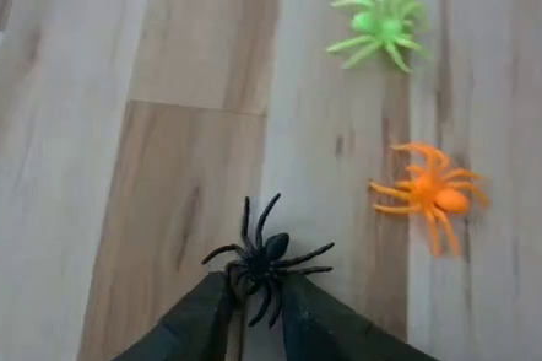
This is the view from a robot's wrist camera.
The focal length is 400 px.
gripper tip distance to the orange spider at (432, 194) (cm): 5.1
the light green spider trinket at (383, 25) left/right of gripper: right
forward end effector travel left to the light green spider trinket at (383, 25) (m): 0.020
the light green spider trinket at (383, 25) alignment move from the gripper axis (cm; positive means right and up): (3.3, 6.9)
